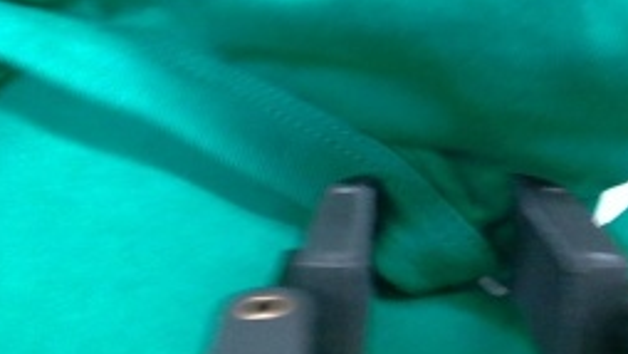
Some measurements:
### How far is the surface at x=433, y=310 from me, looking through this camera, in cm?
Estimated at 9.3 centimeters.

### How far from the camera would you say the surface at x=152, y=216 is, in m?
It's about 0.104 meters away.

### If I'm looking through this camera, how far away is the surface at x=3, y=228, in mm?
Somewhere near 124 millimeters.

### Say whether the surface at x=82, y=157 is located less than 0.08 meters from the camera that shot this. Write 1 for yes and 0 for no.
0

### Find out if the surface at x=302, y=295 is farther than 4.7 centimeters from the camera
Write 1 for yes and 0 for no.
1

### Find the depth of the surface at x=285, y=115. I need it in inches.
Maybe 3.7 inches.

